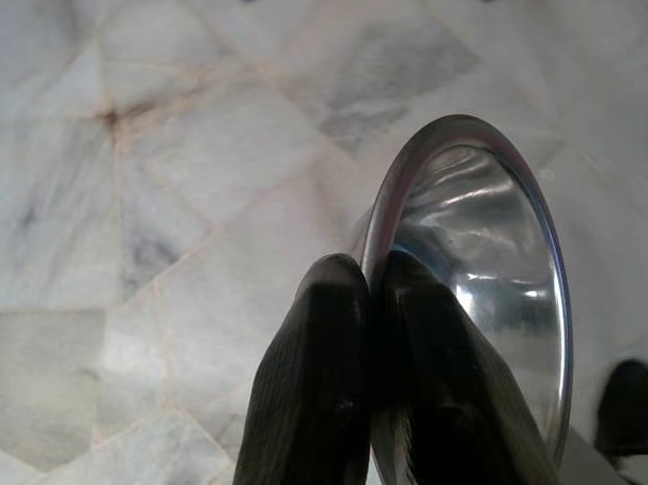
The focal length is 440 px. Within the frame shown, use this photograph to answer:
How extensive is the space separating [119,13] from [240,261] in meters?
0.54

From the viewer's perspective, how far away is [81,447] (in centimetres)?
69.4

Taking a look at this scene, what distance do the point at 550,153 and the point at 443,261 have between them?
25.82 inches

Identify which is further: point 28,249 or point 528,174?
point 28,249

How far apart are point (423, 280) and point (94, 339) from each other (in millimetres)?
750

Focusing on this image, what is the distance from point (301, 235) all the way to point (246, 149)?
0.547 ft

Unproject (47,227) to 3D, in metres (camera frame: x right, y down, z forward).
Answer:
(-0.462, -0.026, 0.732)

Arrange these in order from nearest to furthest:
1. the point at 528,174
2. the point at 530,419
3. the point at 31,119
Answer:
the point at 530,419
the point at 528,174
the point at 31,119

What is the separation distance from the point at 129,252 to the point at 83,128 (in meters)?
0.25

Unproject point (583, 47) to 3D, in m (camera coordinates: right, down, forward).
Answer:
(0.490, -0.369, 0.797)

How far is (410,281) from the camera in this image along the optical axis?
0.08 meters

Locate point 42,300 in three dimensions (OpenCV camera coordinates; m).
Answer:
(-0.463, 0.096, 0.721)

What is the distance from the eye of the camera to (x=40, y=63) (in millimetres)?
816

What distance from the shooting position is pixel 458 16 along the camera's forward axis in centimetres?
73.8

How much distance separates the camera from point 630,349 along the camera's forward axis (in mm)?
603

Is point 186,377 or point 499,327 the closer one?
point 499,327

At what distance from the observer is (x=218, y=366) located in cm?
67.6

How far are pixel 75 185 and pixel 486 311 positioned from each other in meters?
0.75

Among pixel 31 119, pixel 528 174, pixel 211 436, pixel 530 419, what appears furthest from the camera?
pixel 31 119

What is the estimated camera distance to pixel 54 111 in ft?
2.58

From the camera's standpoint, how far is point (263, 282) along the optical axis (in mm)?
678

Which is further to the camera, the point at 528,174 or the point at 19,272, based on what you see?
the point at 19,272

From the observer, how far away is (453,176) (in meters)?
0.15
